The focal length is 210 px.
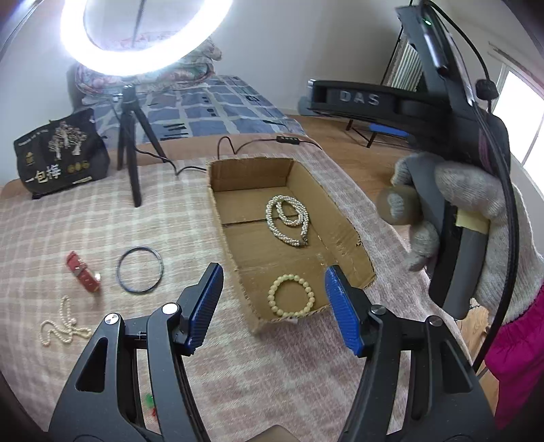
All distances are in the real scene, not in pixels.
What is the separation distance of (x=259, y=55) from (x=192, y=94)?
0.82 meters

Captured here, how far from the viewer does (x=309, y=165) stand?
1.636 feet

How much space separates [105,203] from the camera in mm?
285

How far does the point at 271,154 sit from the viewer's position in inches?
19.44

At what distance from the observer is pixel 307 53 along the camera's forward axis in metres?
1.32

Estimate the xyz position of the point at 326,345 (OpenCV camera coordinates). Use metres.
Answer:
(0.068, 0.164, 0.220)

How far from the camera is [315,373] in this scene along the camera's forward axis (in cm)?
19.2

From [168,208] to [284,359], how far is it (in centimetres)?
27.9

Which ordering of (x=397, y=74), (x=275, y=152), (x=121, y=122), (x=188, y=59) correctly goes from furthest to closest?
(x=397, y=74), (x=188, y=59), (x=275, y=152), (x=121, y=122)

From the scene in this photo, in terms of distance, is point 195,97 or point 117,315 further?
point 195,97

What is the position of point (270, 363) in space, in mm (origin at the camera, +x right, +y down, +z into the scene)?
(-3, 168, 194)

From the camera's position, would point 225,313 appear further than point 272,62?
No

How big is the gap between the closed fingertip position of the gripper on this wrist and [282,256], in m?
0.17

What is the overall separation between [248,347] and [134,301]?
0.15 metres

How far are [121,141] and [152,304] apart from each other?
30.3 cm

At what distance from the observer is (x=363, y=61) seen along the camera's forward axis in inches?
58.97

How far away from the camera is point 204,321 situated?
82 millimetres

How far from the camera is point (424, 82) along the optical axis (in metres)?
1.34

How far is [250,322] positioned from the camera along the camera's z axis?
0.674ft

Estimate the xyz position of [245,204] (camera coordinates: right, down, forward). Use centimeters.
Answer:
(-4.5, -1.8, 35.2)

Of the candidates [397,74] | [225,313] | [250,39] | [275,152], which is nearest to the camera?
[225,313]

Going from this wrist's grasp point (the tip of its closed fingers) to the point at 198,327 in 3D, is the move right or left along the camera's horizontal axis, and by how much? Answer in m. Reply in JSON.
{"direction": "left", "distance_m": 0.030}

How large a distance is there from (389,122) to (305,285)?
22.1 centimetres

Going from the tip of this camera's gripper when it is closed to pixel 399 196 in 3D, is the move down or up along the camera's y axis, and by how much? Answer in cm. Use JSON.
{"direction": "up", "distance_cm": 4.6}

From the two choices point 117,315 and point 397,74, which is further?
point 397,74

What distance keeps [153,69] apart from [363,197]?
473 millimetres

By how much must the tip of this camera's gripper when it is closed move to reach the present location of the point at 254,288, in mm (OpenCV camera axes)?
(-23, 58, 121)
